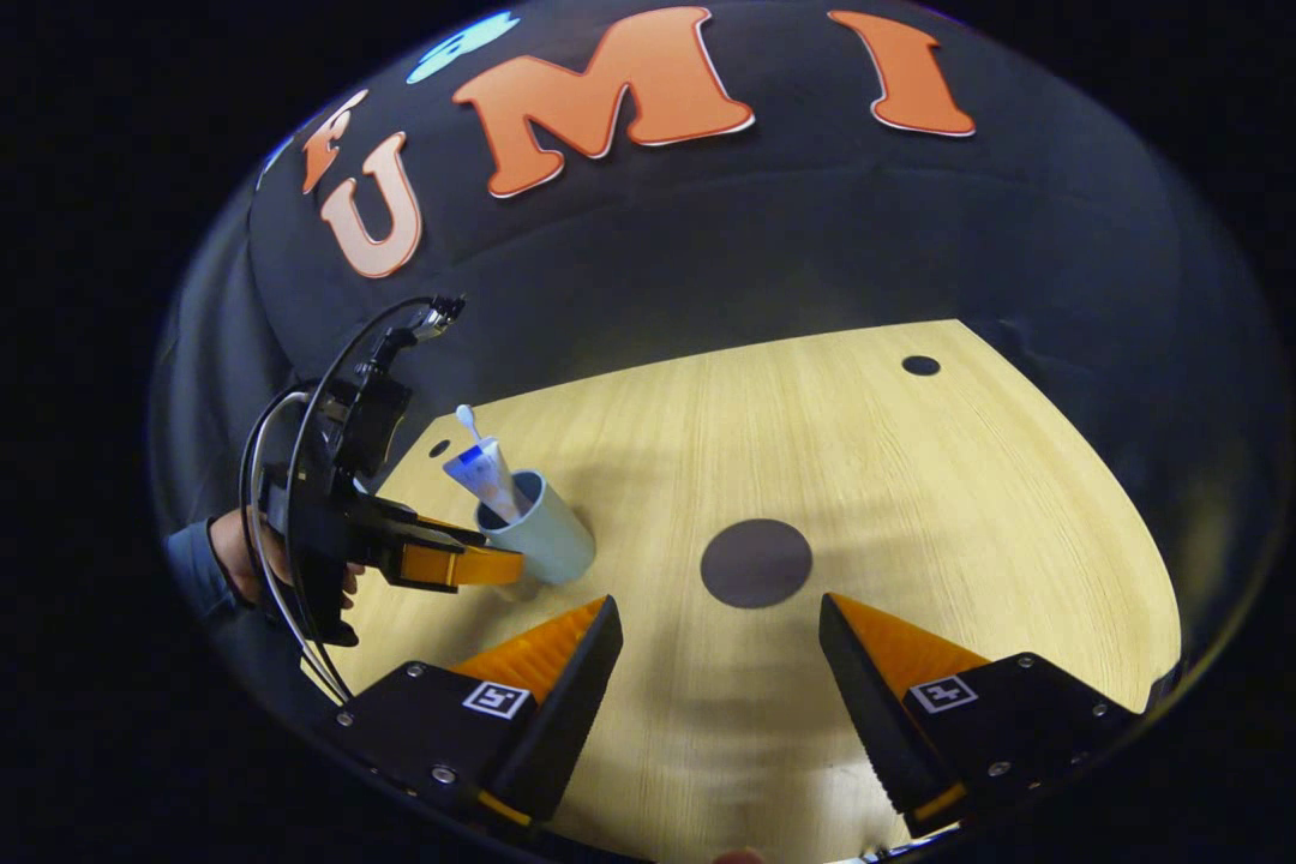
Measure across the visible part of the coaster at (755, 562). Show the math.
Actual size ~ 8.9 cm
Edges: (701, 564), (813, 564)
Size in pixels = 813 - 701 = 112 px
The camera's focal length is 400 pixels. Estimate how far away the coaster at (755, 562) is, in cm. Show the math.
Depth = focal length * actual size / size in pixels = 400 * 8.9 / 112 = 31.8 cm
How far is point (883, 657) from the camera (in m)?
0.093
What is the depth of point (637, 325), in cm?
57.6
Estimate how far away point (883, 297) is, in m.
0.485
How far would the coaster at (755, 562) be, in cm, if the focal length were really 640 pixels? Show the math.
Depth = focal length * actual size / size in pixels = 640 * 8.9 / 112 = 50.9 cm
